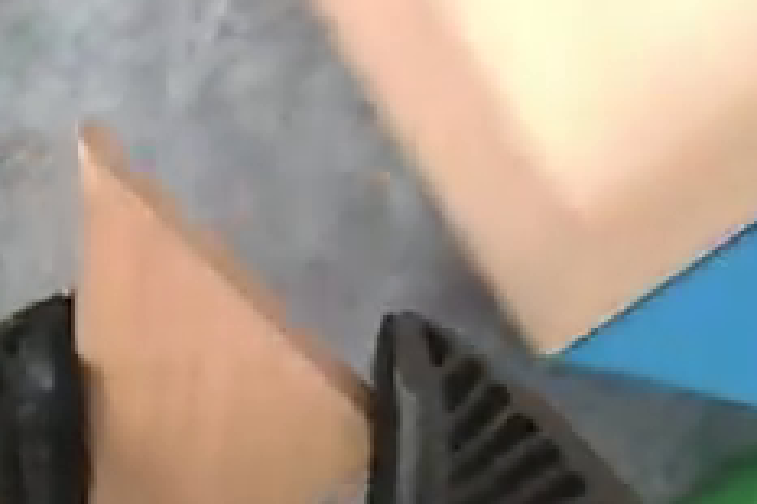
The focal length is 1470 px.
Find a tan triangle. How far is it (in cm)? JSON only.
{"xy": [229, 427], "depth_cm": 12.2}
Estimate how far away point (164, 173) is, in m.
0.152
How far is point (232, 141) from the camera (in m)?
0.153
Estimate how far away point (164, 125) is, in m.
0.151
